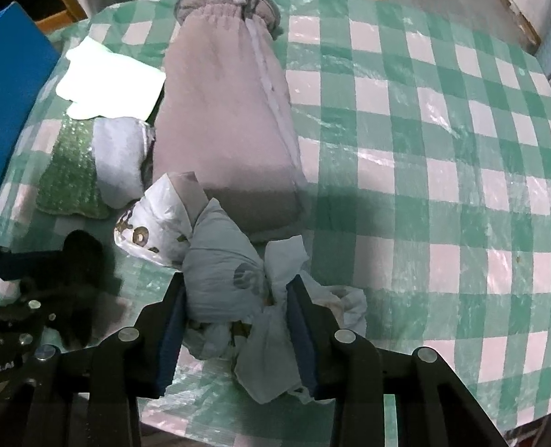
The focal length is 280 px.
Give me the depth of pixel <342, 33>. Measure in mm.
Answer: approximately 220 millimeters
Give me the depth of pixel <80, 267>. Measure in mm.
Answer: approximately 152 millimeters
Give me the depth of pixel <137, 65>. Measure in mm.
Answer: approximately 202 millimeters
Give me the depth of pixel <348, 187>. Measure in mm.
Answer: approximately 199 millimeters
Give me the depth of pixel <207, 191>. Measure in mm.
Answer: approximately 173 millimeters
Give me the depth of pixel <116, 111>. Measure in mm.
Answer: approximately 192 millimeters
